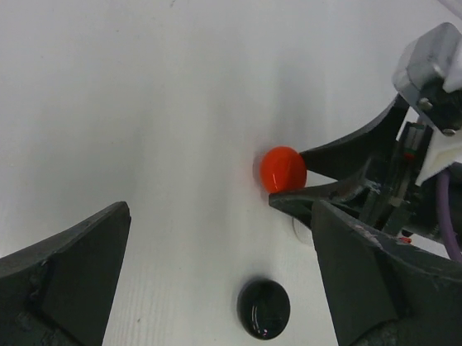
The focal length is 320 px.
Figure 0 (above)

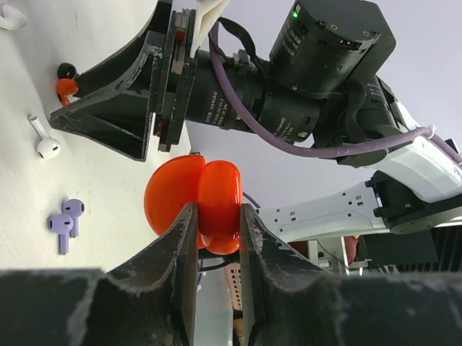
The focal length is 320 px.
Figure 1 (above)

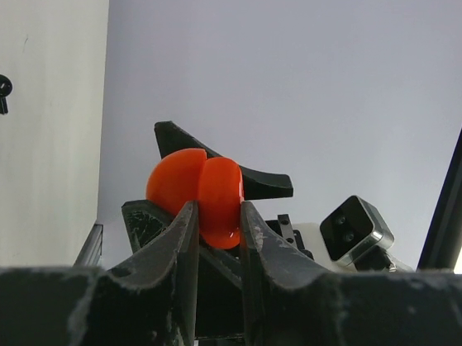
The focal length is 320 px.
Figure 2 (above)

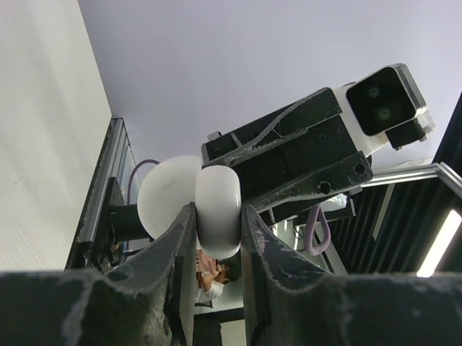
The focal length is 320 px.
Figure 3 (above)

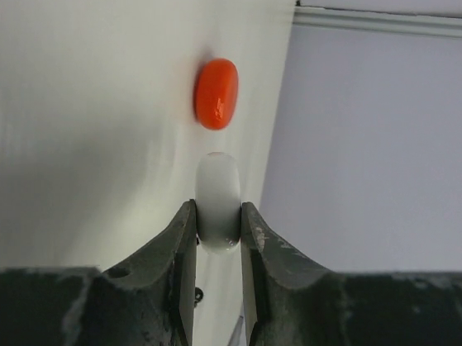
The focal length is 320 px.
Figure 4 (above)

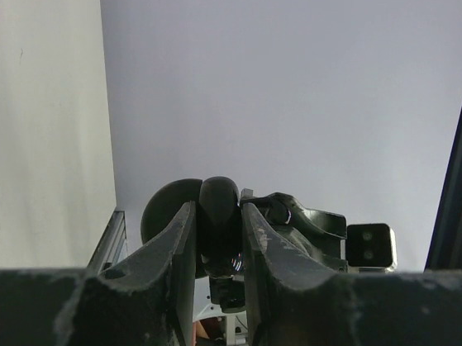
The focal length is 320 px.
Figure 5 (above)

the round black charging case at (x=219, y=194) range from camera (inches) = 6
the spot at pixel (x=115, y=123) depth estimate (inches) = 29
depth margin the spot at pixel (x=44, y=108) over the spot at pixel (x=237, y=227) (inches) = 8
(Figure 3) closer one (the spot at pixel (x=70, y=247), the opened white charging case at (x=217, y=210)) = opened white charging case at (x=217, y=210)
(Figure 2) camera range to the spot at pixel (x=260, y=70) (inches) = 28
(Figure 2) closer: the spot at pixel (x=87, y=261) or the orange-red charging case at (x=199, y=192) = orange-red charging case at (x=199, y=192)
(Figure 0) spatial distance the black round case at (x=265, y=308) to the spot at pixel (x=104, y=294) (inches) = 7
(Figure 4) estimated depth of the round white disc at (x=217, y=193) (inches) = 5
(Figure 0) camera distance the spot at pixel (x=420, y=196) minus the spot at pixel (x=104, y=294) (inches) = 3
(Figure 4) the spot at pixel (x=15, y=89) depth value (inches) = 3
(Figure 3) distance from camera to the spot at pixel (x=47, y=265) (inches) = 14
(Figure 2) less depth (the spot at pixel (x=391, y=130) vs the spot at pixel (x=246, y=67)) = spot at pixel (x=246, y=67)
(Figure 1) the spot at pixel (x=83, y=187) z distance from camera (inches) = 11
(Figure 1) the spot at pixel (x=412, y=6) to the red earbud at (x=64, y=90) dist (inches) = 28
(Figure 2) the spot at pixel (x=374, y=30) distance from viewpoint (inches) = 29
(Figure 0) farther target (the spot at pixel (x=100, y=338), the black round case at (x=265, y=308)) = black round case at (x=265, y=308)
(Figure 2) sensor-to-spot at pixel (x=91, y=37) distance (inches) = 18
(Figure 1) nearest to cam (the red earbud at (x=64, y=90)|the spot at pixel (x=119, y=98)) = spot at pixel (x=119, y=98)
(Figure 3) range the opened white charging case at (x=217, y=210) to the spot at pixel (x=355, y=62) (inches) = 30
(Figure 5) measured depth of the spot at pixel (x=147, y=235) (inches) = 6
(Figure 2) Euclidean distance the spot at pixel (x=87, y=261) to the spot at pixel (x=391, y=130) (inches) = 30
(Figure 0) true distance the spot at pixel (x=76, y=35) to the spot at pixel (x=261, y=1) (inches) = 8
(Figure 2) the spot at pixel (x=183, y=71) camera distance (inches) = 27
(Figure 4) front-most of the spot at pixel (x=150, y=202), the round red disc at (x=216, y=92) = spot at pixel (x=150, y=202)
